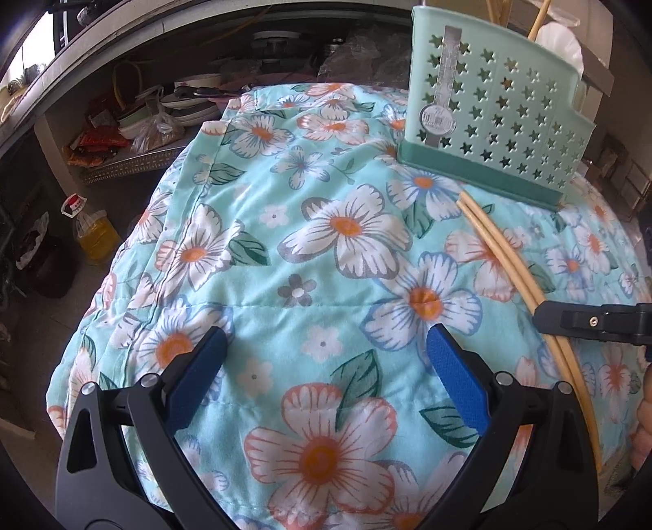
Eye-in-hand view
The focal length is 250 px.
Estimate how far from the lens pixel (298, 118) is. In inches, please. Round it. 9 in.
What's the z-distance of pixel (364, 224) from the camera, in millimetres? 147 mm.
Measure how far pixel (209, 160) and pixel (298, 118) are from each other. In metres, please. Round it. 0.10 m.
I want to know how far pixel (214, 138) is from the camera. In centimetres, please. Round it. 18 cm.
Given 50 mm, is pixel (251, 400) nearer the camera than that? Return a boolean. False
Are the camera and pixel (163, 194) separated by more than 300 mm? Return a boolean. False
